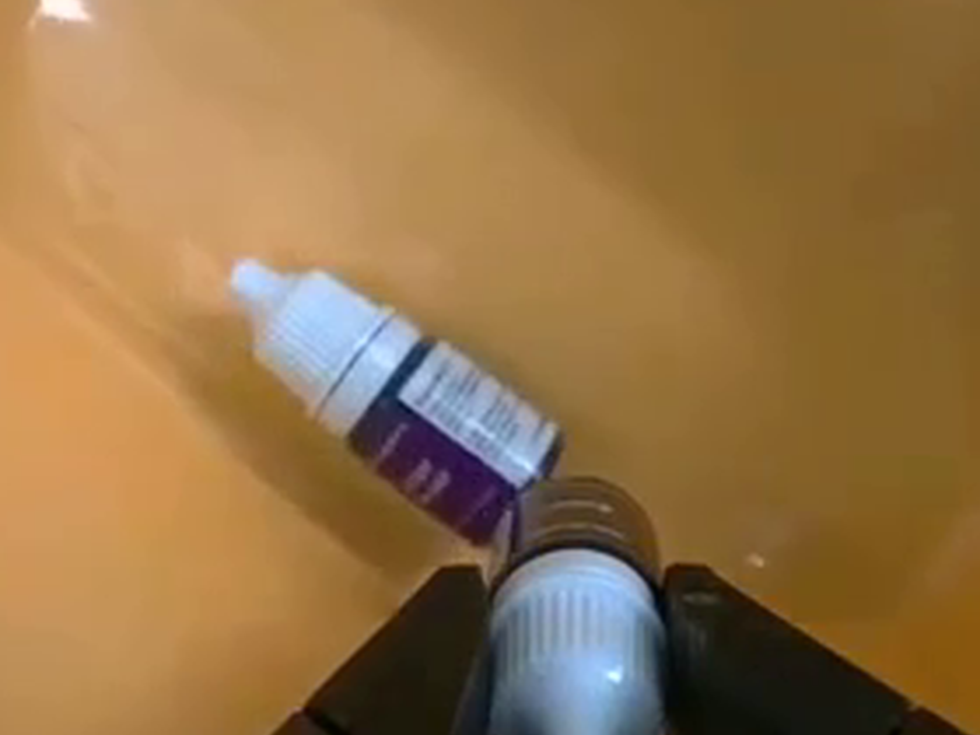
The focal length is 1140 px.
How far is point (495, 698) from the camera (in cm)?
9.5
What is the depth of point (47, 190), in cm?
16.0
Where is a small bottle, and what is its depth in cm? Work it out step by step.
Pixel: (421, 411)
Edge pixels: (343, 435), (419, 335)
Span in pixels = √((419 - 343)² + (435 - 335)²) = 126 px
Actual span ≈ 1.6 cm
Depth = focal length × actual span / span in pixels = 1140 × 1.6 / 126 = 14.5 cm
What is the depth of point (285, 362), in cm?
14.8
